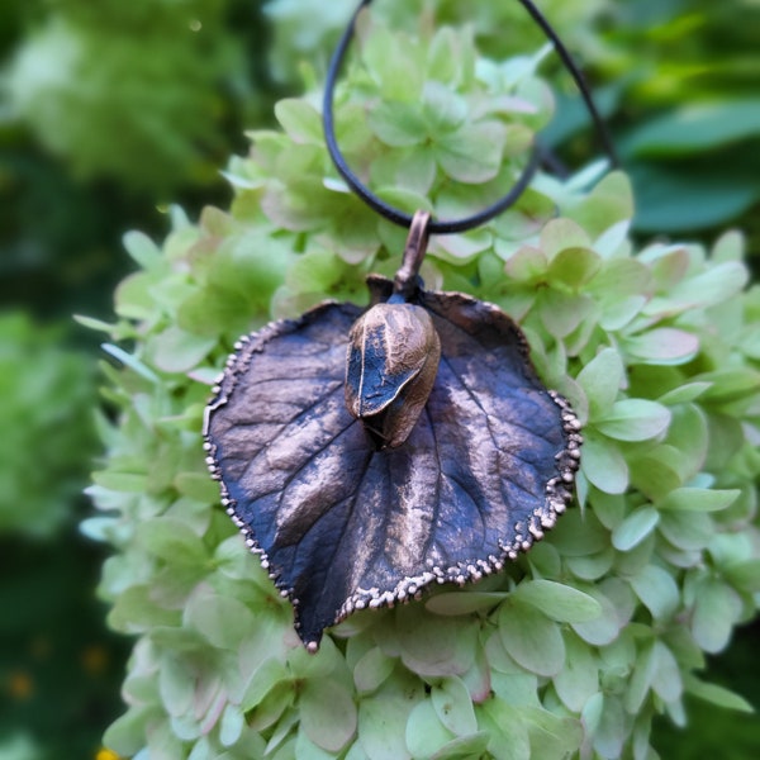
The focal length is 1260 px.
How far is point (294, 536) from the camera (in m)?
0.198
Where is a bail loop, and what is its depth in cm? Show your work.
Pixel: (412, 256)
Endpoints: (402, 297), (424, 212)
Span in pixels = √((424 - 402)² + (297 - 212)²) = 88 px
Real span ≈ 1.5 cm
Distance from the camera = focal length × real span / span in pixels = 1260 × 1.5 / 88 = 21.5 cm
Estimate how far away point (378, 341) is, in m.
0.198
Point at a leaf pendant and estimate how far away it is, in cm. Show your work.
Pixel: (386, 450)
Endpoints: (223, 484), (569, 408)
Span in pixels = √((569 - 223)² + (484 - 408)²) = 354 px
Real span ≈ 5.6 cm
Distance from the camera = focal length × real span / span in pixels = 1260 × 5.6 / 354 = 19.9 cm
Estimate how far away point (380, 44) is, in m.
0.232
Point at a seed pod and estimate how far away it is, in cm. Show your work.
Pixel: (390, 370)
Endpoints: (379, 449), (400, 303)
Span in pixels = √((400 - 379)² + (449 - 303)²) = 148 px
Real span ≈ 2.3 cm
Distance from the camera = focal length × real span / span in pixels = 1260 × 2.3 / 148 = 19.6 cm
